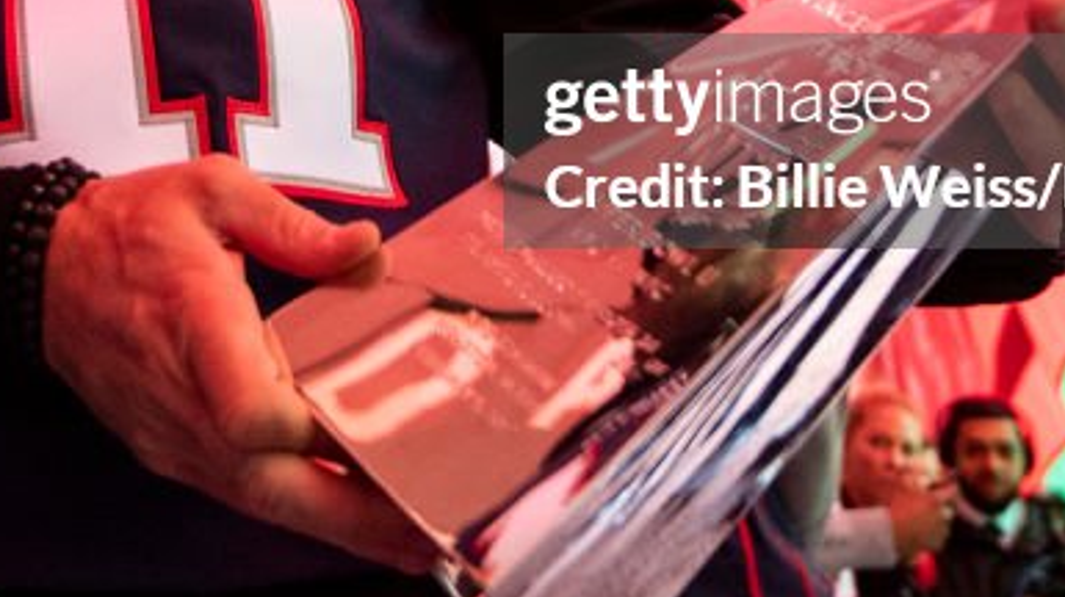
As the crow flies, the spot at pixel [582, 493] to the black beaded bracelet seen at [34, 250] is 0.29 metres.
The black beaded bracelet seen at [34, 250] is at a depth of 1.35 metres.
Seen from the camera, the spot at pixel [253, 380] lies at a depth of 1.19 metres.
The Euclidean distance from the spot at pixel [53, 310] to the spot at pixel [253, 380] measures 0.16 metres.
